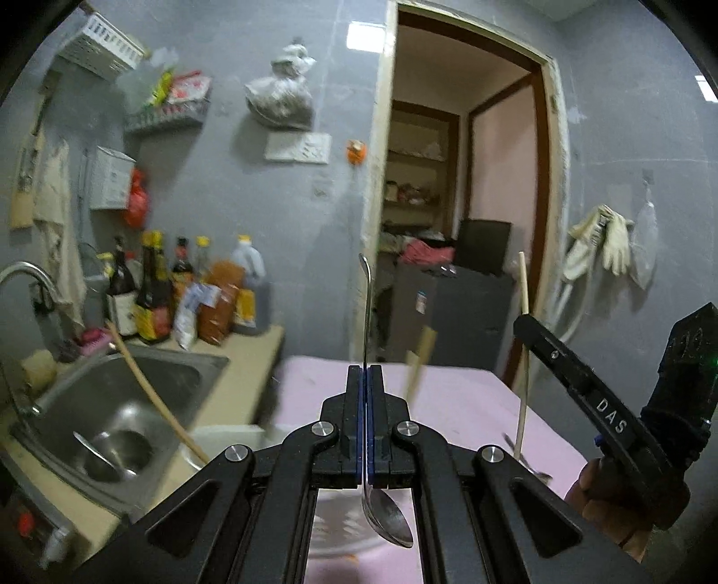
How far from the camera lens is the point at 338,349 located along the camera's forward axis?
2.720 ft

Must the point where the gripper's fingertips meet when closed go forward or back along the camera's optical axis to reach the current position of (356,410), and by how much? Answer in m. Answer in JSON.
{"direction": "back", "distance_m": 0.040}

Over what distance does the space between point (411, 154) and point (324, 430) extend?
85.46 inches

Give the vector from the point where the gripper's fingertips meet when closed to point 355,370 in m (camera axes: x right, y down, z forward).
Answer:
(-0.002, -0.006, -0.014)

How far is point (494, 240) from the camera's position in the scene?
4.354 feet

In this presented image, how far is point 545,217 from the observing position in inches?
34.18

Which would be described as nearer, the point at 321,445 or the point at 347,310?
the point at 321,445

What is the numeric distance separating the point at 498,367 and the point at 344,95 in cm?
143.4

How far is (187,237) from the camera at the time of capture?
0.673m

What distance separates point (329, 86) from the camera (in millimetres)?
609

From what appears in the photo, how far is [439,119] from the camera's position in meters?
1.762

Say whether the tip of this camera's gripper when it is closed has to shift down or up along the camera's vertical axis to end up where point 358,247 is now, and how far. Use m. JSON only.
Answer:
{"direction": "up", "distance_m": 0.191}

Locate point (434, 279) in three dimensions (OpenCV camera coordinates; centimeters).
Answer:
(33.0, -10.8, 120.6)

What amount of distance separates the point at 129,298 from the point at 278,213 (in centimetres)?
45.9

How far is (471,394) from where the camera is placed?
50.7cm

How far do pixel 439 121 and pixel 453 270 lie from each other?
128.3cm

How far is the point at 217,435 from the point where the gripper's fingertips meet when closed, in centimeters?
16.1

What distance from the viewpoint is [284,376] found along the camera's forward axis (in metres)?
0.521

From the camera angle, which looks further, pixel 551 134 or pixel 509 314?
pixel 509 314

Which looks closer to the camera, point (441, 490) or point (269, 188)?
point (441, 490)

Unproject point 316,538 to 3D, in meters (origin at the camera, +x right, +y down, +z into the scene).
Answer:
(-0.039, 0.206, 0.173)

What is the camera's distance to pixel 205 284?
62.8cm

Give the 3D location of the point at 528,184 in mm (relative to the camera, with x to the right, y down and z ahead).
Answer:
(865, -613, 1134)

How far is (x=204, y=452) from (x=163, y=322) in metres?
0.504

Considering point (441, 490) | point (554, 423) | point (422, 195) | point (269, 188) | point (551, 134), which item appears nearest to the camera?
point (441, 490)

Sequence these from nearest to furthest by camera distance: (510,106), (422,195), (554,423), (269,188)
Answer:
(269,188) → (554,423) → (510,106) → (422,195)

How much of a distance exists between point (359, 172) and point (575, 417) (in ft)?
3.803
